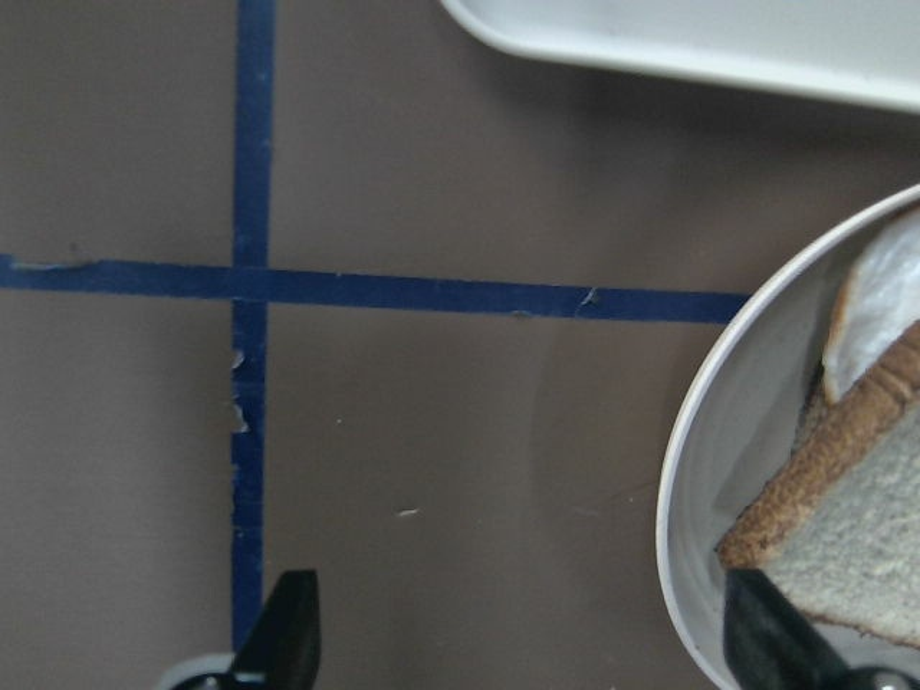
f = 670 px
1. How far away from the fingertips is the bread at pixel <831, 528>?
10 cm
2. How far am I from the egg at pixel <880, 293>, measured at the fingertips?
13 cm
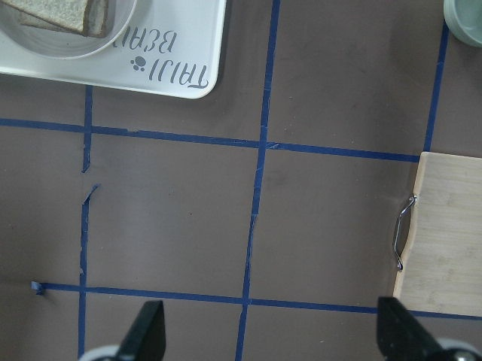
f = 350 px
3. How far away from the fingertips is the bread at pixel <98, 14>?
44 cm
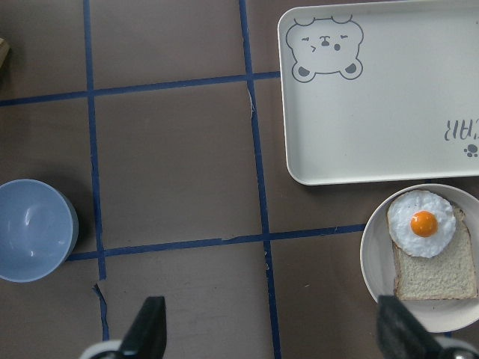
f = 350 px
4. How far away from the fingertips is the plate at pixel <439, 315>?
43 cm
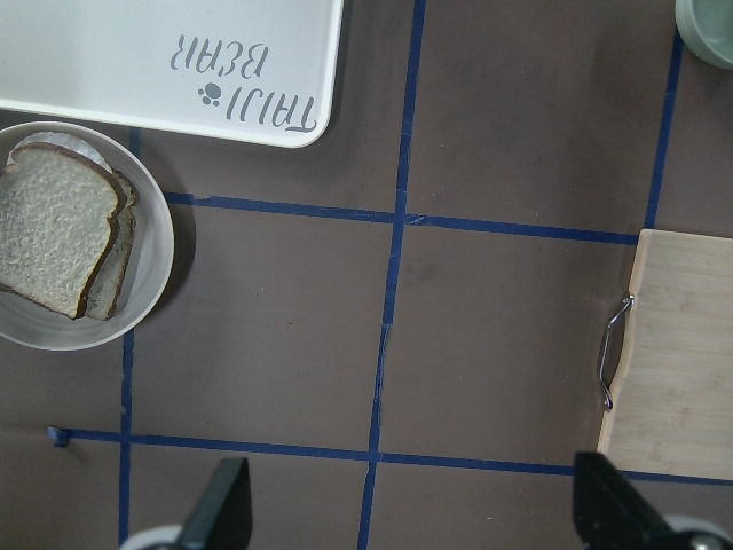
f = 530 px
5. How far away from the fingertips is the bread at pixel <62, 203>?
41 cm
